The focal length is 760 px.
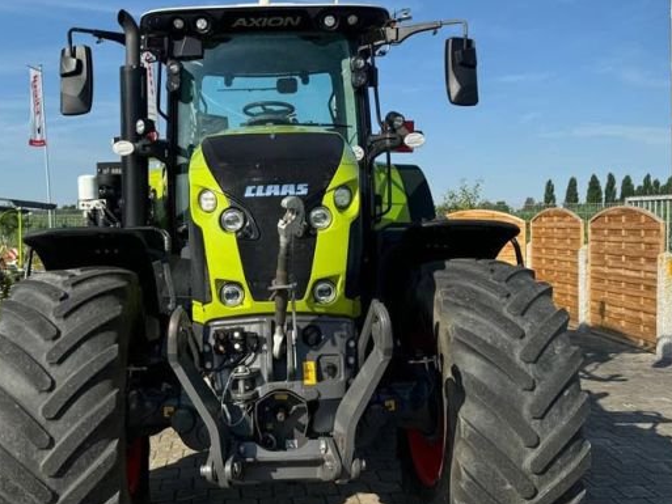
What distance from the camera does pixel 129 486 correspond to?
3465 mm

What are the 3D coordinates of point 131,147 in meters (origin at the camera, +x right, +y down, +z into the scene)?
(-1.12, -0.57, 4.07)

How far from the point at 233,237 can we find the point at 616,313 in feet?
25.5

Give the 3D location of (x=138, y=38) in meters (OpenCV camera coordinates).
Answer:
(-1.11, -1.20, 4.17)

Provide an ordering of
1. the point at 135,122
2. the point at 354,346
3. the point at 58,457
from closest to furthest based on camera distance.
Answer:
the point at 58,457, the point at 354,346, the point at 135,122

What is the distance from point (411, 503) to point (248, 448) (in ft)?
4.00

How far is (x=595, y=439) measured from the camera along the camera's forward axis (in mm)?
5670

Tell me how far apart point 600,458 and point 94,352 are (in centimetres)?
357

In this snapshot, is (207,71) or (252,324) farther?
(207,71)

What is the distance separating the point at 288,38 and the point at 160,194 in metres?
1.34

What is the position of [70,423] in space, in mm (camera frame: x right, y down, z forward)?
(-1060, 683, 2998)

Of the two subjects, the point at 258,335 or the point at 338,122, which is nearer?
the point at 258,335

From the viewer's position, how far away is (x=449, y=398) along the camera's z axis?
3335 mm

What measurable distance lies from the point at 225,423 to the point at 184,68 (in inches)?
84.9

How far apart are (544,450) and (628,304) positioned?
7.08 metres

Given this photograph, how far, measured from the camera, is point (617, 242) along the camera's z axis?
387 inches

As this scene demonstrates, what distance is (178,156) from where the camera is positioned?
4.38m

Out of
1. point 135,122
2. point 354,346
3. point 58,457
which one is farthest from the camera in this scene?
point 135,122

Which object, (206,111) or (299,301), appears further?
(206,111)

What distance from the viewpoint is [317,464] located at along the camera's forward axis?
10.2 feet

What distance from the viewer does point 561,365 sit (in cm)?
324

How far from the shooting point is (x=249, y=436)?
326cm

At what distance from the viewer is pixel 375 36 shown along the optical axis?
444 centimetres
